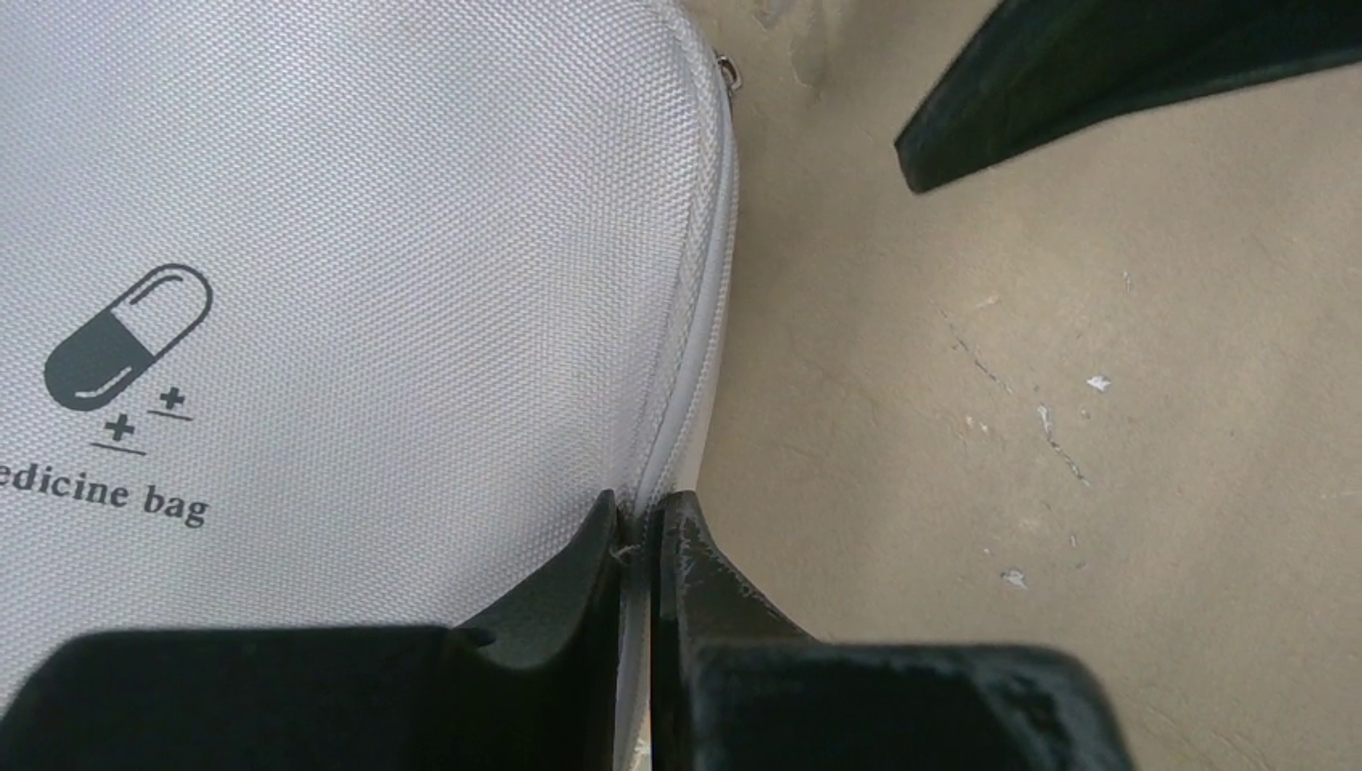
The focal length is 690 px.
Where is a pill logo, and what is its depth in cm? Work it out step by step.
Location: (138, 328)
Edge pixels: (55, 397), (202, 275)
Apparent size = √((202 − 55)² + (397 − 275)²) = 191 px
Physical size ≈ 4.2 cm
Depth = focal length × physical size ÷ apparent size = 690 × 4.2 ÷ 191 = 15.2 cm
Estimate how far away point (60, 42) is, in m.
0.161
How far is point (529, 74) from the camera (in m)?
0.148
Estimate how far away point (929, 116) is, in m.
0.093
